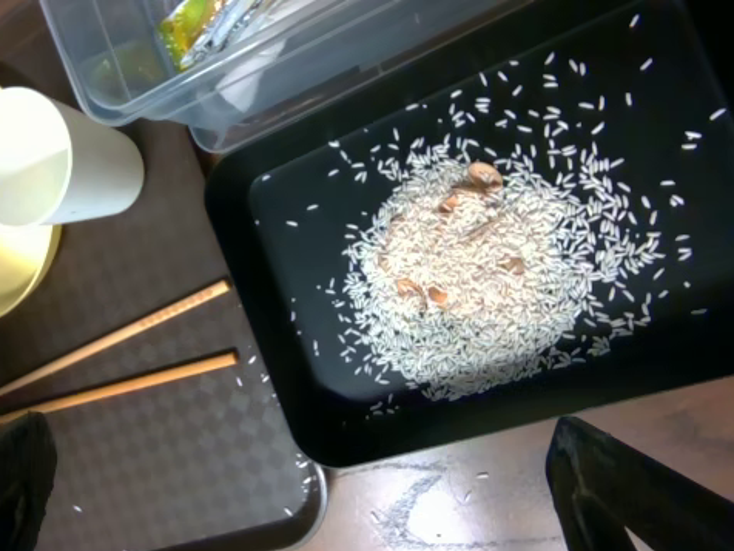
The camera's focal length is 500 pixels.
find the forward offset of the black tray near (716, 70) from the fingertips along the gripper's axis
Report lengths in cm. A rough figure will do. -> Roughly 19 centimetres.
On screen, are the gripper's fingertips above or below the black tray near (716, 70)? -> Below.
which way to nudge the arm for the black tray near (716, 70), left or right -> Right.
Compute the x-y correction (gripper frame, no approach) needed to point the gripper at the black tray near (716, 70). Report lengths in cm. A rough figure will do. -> Right 20 centimetres, then up 6 centimetres.
